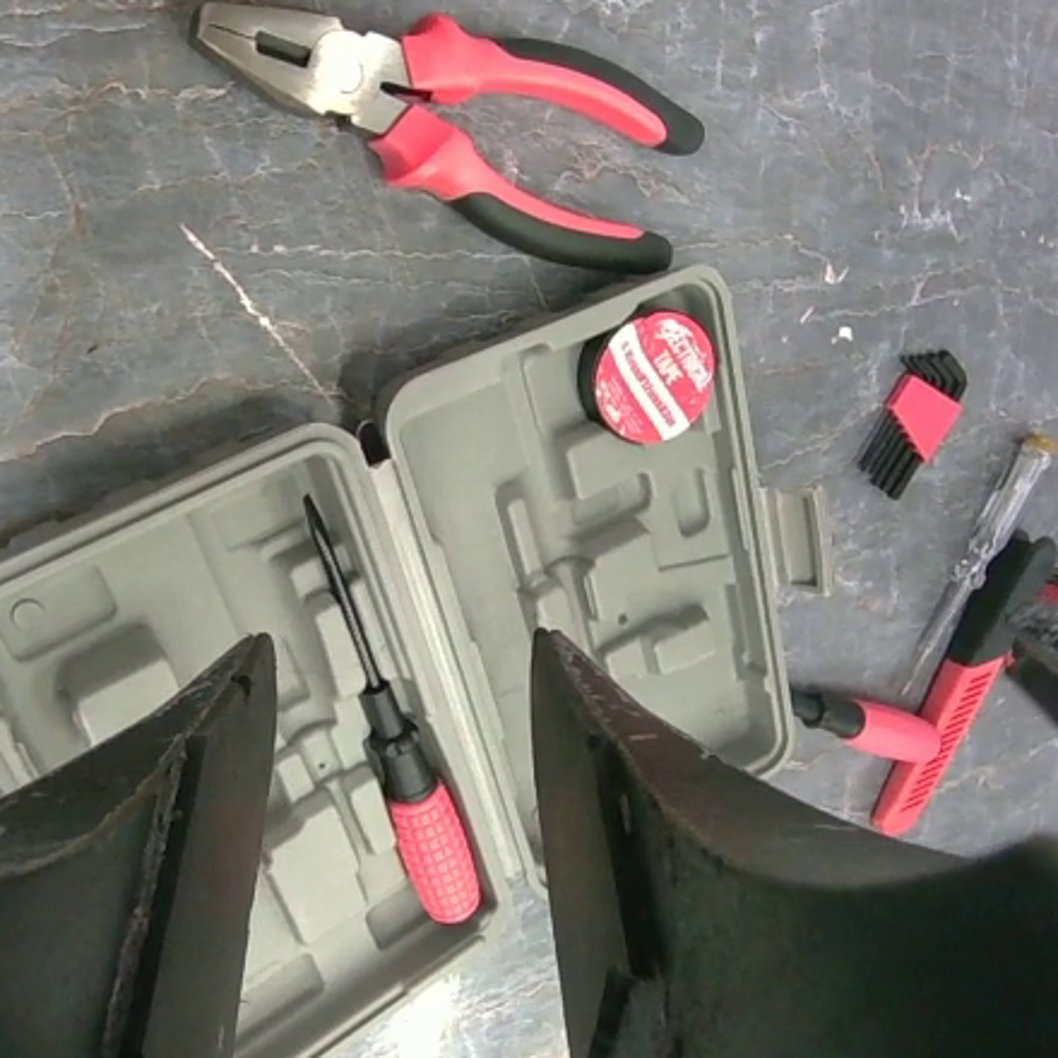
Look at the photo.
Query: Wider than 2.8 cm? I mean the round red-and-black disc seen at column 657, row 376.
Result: Yep
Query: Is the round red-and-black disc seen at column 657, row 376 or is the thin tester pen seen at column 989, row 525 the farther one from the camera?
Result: thin tester pen
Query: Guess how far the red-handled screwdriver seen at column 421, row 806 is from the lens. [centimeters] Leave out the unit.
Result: 30.4
